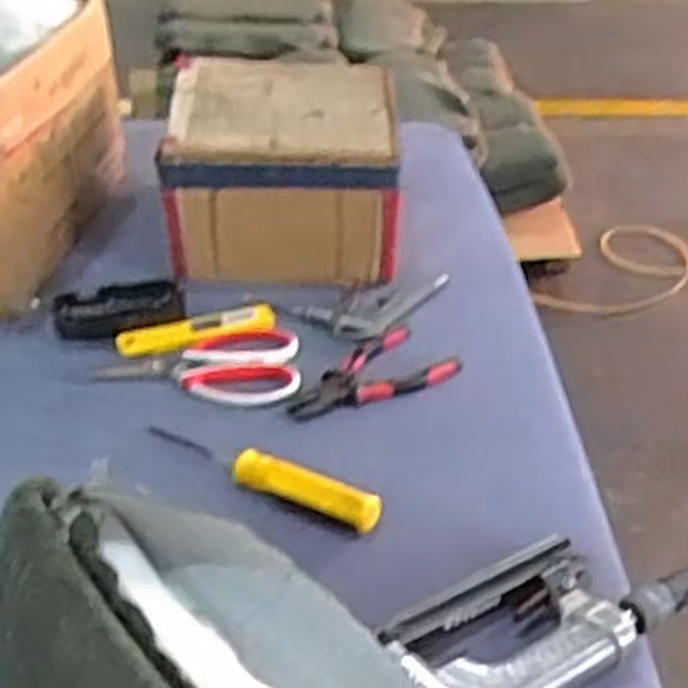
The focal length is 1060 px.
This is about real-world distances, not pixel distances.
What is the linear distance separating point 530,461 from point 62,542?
419 millimetres

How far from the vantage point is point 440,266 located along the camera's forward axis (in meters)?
1.051

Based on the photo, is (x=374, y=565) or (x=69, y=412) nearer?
(x=374, y=565)

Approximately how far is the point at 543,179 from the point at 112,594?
2.173 meters

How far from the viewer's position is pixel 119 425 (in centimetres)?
83.0

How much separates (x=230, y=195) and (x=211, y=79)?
0.566ft

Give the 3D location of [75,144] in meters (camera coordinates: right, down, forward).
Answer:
(-0.258, -0.191, 1.068)

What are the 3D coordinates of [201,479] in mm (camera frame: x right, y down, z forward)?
(-105, 101, 789)

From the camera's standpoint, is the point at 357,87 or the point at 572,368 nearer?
the point at 357,87

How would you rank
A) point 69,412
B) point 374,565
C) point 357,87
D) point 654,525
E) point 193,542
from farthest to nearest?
point 654,525 → point 357,87 → point 69,412 → point 374,565 → point 193,542

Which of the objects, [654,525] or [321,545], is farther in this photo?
[654,525]

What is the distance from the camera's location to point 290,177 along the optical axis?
0.975 meters

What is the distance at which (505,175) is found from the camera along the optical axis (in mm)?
2448

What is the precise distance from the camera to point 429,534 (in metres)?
0.739

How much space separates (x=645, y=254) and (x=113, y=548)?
2287 millimetres

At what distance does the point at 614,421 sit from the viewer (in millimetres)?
2077

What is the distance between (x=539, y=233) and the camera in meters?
2.475

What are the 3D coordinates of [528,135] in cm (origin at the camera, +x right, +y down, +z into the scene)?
(46.1, -51.6, 266.2)

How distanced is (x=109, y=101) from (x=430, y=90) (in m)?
1.490

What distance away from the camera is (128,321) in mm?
954

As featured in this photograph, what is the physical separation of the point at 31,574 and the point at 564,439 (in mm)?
474

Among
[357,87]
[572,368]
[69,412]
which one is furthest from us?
[572,368]

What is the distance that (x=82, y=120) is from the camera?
1.070 m
